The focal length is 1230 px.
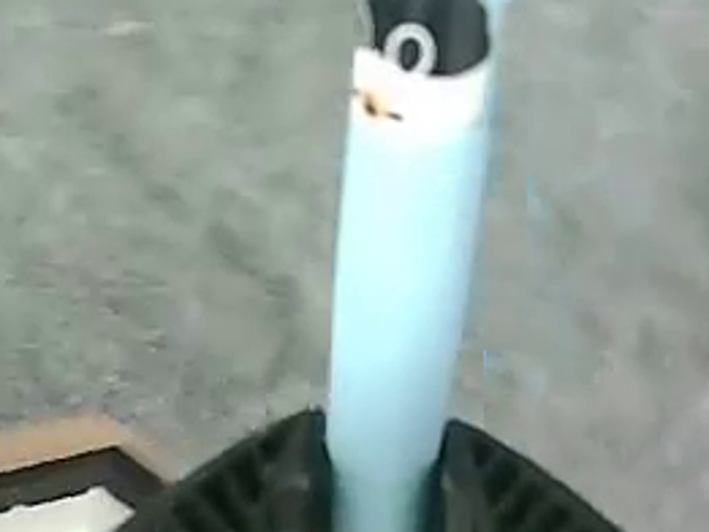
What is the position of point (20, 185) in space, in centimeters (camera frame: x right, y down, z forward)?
(-5.6, -1.4, 21.3)

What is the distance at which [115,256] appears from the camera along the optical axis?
21.7 centimetres

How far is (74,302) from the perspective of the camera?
8.70 inches

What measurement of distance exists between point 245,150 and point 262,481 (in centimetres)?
9.6

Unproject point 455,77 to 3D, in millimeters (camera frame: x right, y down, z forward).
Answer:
(8, -15, 96)

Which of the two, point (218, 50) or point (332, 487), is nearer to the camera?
point (332, 487)

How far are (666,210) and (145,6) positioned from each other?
0.093 m

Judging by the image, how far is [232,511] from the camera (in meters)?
0.117

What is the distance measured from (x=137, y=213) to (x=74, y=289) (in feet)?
0.062

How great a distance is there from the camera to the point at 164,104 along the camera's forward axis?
20.5 centimetres

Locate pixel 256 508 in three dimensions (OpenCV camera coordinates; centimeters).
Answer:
(-0.9, 2.3, 11.8)

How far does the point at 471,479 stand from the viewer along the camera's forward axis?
122mm

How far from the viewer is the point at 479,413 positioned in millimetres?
226

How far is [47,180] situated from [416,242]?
0.399 feet

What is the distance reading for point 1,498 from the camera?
233 mm

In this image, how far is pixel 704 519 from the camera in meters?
0.233

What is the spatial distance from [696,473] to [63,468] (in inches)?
4.62

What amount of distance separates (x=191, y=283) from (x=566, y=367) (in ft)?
0.225

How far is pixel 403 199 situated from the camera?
10.3 cm
